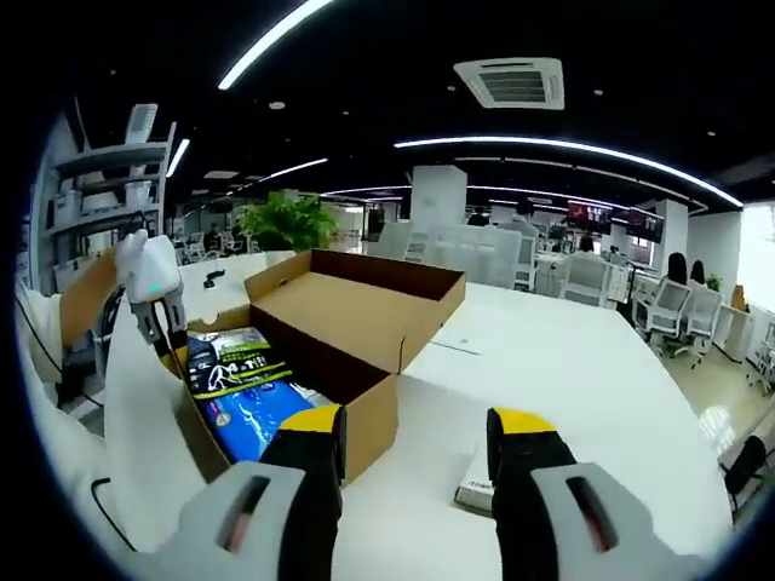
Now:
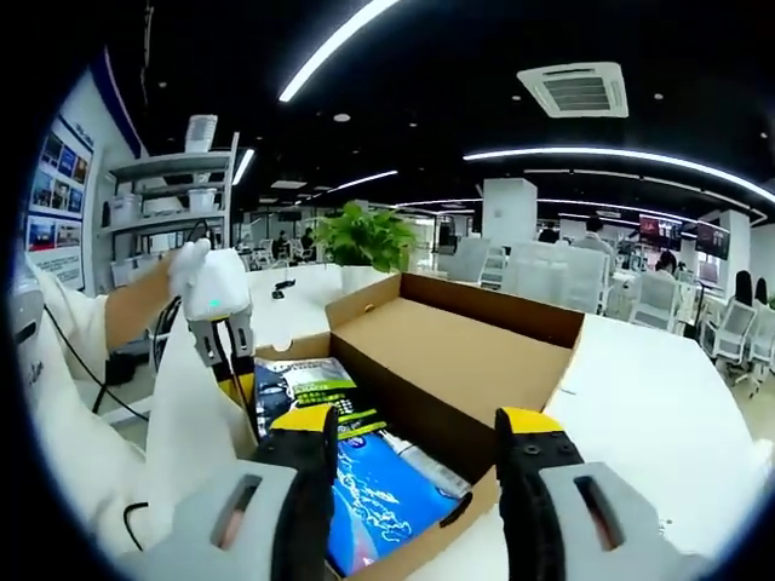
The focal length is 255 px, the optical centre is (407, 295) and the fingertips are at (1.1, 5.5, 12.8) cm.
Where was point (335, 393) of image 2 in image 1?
[252, 353]
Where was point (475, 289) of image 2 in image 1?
[379, 260]
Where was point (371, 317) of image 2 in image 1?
[285, 289]
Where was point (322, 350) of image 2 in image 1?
[243, 320]
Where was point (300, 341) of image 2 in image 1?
[225, 314]
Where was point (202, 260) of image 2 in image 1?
[141, 249]
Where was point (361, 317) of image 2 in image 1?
[276, 290]
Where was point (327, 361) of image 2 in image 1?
[247, 329]
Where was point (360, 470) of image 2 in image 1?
[268, 407]
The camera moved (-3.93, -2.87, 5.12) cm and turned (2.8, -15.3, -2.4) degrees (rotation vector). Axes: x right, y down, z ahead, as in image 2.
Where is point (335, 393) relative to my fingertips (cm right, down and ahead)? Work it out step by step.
In image 1: (252, 353)
Lens distortion: large, but it has little effect on this depth
Corrected for the turn = (252, 353) rotated by (-2.8, 15.3, 2.4) degrees = (331, 354)
Parallax in y = 354 - 393 = -39 px
Pixels from centre = 354 - 295 = 59 px
Depth = (focal length · move down - pixels from centre · move ahead) / parallax = (255 · (-2.87) - 59 · 5.12) / (-39) = (-731.85 - 302.08) / (-39) = -1033.93 / (-39) = 26.5 cm
Right of the camera ≈ -8.1 cm
Down from the camera ≈ 11.1 cm
Offset = (right, down, depth) - fingertips = (-8.1, 11.1, 26.5) - (1.1, 5.5, 12.8) = (-9.2, 5.6, 13.7) cm
Would the fingertips close on that exact spot? no
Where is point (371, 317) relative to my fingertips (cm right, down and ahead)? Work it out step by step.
In image 1: (285, 289)
Lens distortion: too large to triangulate
Estimated depth ≈ 37.6 cm
Right of the camera = (x - centre x) · depth / focal length = (371 - 407) · 37.6 / 255 = -5.3 cm
Down from the camera = (y - centre y) · depth / focal length = (317 - 295) · 37.6 / 255 = 3.2 cm
Offset = (right, down, depth) - fingertips = (-5.3, 3.2, 37.6) - (1.1, 5.5, 12.8) = (-6.4, -2.3, 24.8) cm
Would the fingertips close on that exact spot? no
